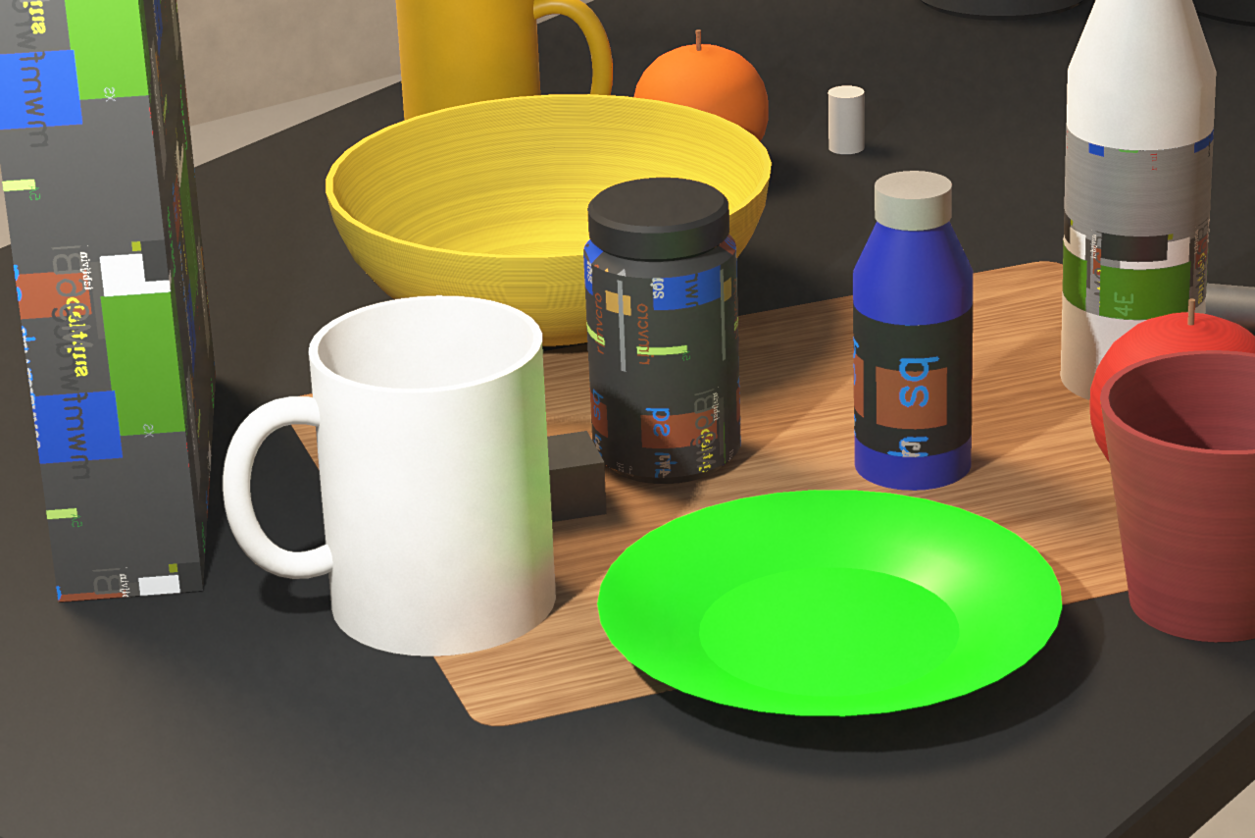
more remote of the spot at pixel x=930, y=549 and the cap at x=846, y=120 ... The cap at x=846, y=120.
line length the cap at x=846, y=120 to the jar at x=663, y=330 ... 0.38m.
the plate at x=829, y=602 z-depth ... 1.17m.
the spot at pixel x=509, y=51 camera range ... 1.53m.
the mug at x=420, y=475 range from camera ... 1.13m.
depth of the jar at x=663, y=330 ... 1.24m.
depth to the spot at pixel x=728, y=291 ... 1.25m.
